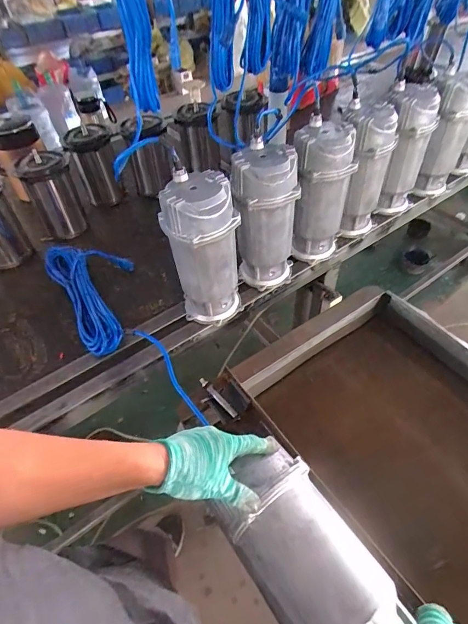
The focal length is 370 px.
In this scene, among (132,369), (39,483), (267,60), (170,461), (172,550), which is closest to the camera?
(39,483)

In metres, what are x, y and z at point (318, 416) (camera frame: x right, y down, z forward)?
(0.181, 0.223, 0.789)

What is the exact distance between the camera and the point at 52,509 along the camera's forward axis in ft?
1.229

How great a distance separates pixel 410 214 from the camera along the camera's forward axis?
43.24 inches

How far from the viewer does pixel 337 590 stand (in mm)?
403

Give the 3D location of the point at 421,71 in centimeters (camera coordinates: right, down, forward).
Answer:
(85.1, -109.3, 167.6)

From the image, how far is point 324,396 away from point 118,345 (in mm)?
452

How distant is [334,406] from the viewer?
0.793 metres

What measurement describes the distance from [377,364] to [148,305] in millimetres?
530

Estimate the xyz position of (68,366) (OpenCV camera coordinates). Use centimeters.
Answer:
(-33.7, 11.0, 75.1)

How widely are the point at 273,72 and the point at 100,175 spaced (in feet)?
1.908

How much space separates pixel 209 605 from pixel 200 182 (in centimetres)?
123.0

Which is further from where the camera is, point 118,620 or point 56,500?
point 56,500

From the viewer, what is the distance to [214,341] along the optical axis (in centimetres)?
84.4

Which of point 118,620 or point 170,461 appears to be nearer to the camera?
point 118,620

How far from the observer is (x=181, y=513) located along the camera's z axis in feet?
4.109

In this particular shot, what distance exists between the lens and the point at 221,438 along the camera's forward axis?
1.507 feet

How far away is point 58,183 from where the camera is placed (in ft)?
3.059

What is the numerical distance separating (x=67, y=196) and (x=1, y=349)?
16.84 inches

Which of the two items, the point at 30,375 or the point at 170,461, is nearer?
the point at 170,461

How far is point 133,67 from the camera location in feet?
2.516

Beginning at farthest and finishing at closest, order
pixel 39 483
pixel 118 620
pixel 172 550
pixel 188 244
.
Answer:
pixel 172 550, pixel 188 244, pixel 39 483, pixel 118 620

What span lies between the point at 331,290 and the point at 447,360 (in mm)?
363
